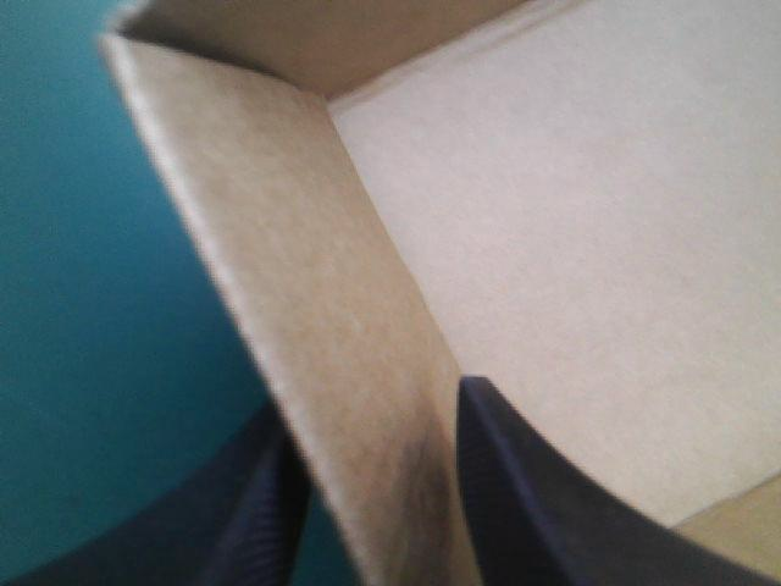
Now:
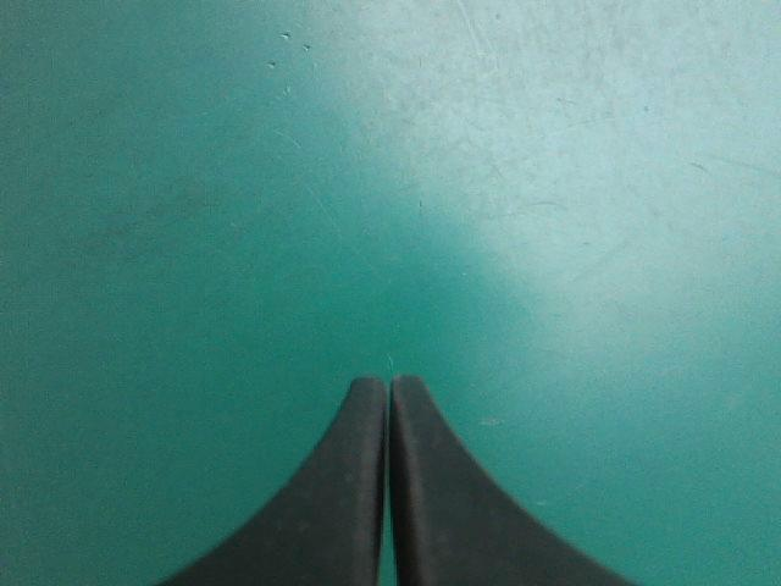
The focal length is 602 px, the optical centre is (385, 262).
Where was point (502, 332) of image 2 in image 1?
out of view
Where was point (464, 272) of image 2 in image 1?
out of view
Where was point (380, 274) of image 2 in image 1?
out of view
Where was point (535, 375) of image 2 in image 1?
out of view
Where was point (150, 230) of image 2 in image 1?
out of view
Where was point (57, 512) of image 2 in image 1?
out of view
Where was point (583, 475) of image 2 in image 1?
out of view
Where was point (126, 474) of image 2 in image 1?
out of view
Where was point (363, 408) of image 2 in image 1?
on the gripper
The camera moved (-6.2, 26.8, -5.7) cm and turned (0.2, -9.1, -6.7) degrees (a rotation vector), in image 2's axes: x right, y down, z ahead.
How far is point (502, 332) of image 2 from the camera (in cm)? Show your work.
Match in image 1: out of view, so can't triangulate
Depth by eye ≈ 25.1 cm
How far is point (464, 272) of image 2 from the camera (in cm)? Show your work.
Match in image 1: out of view, so can't triangulate
Depth by eye ≈ 25.1 cm
